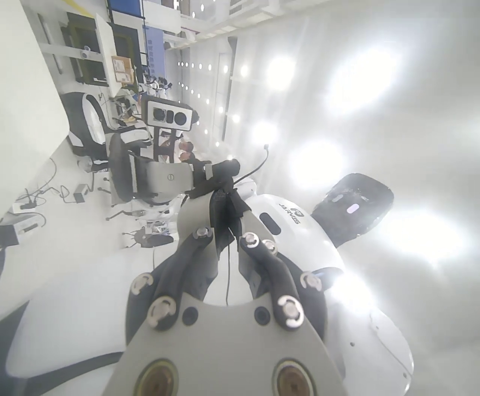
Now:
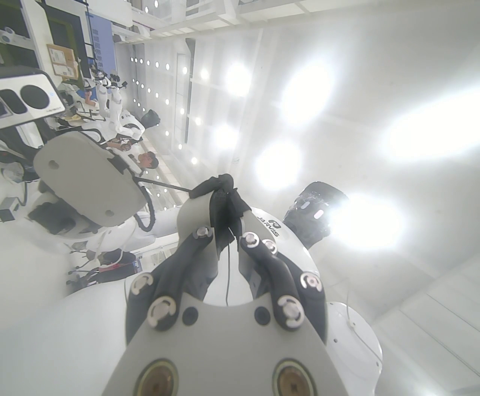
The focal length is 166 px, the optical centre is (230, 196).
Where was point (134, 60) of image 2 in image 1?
[180, 64]
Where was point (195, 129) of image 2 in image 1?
[232, 127]
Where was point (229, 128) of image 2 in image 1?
[266, 124]
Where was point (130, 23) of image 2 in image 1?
[178, 29]
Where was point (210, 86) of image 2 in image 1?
[249, 82]
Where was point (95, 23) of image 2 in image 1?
[150, 34]
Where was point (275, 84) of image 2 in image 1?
[320, 74]
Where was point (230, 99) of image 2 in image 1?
[268, 94]
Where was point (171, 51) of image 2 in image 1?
[214, 52]
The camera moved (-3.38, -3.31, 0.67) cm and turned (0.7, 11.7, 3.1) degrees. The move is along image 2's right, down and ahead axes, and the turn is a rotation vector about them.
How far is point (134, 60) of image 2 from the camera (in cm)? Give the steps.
Same point in image 1: (180, 64)
Lens distortion: small
Corrected for the turn = (180, 64) rotated by (-0.7, -11.7, -3.1) degrees = (133, 59)
Disparity in x = 133 - 134 = -1 px, too small to triangulate
Depth ≈ 627.1 cm
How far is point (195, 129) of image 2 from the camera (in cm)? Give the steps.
Same point in image 1: (232, 127)
Lens distortion: small
Corrected for the turn = (232, 127) rotated by (-0.7, -11.7, -3.1) degrees = (194, 129)
Disparity in x = 194 - 195 = -1 px, too small to triangulate
Depth ≈ 568.7 cm
